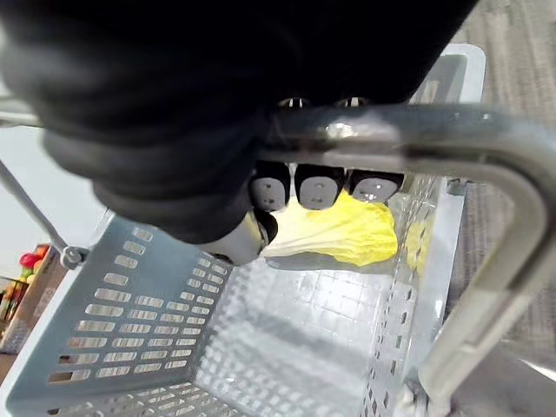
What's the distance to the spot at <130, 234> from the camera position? 25.6 centimetres
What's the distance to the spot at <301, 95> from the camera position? 6.3 centimetres
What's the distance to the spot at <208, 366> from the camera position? 37.0 centimetres
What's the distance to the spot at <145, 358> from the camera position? 30.2 centimetres
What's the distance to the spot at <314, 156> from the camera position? 6.5 centimetres
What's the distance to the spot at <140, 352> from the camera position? 29.4 centimetres
